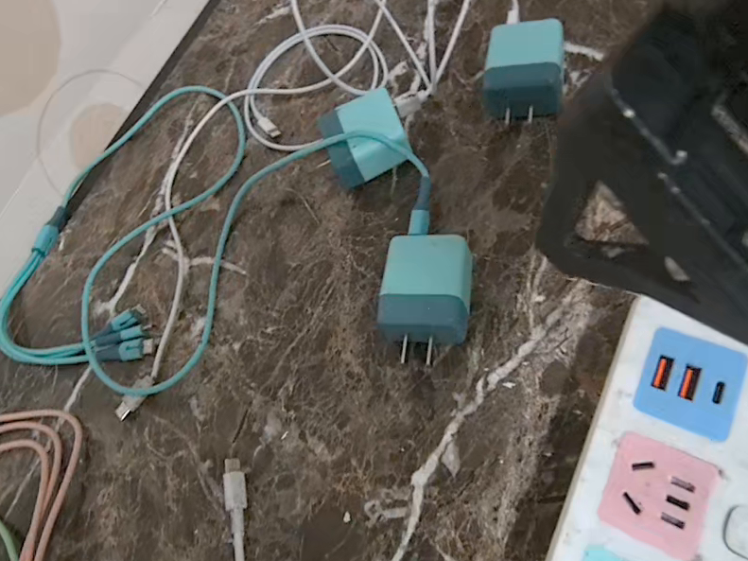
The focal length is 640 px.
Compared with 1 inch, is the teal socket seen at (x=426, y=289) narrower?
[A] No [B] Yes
[A] No
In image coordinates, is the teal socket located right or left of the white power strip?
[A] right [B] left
[B] left
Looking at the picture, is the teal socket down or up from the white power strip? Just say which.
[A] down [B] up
[B] up
